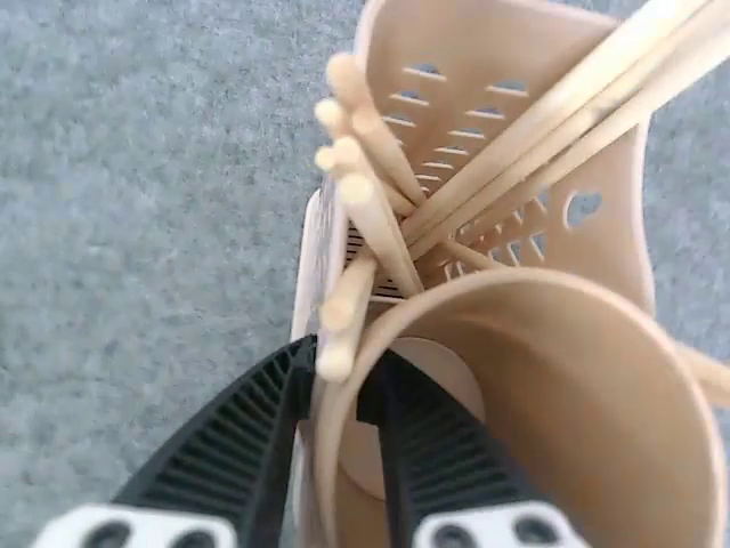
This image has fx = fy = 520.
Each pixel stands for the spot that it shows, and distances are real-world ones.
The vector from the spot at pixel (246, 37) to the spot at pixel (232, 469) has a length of 23.7 cm.
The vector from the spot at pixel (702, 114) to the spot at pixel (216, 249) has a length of 29.7 cm.
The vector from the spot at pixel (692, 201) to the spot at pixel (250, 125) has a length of 25.8 cm.
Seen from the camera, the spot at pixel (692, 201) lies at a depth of 30.6 cm.
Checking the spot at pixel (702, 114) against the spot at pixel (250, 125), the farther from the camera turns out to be the spot at pixel (702, 114).
